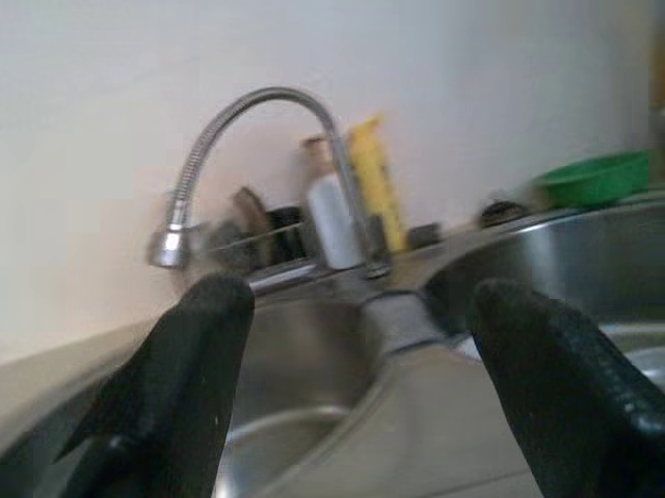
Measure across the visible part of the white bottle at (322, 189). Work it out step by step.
Physical span ≈ 18.2 cm
Edge pixels: (306, 140), (347, 267)
Span in pixels = sqrt((347 - 306)^2 + (267 - 140)^2) = 133 px
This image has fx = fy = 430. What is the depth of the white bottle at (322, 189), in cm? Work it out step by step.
Depth = focal length * physical span / span in pixels = 430 * 18.2 / 133 = 58.8 cm
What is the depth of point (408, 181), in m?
0.62
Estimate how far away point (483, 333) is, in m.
0.10
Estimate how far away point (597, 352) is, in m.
0.07
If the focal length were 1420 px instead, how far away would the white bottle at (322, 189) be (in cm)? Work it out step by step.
Depth = focal length * physical span / span in pixels = 1420 * 18.2 / 133 = 194.3 cm
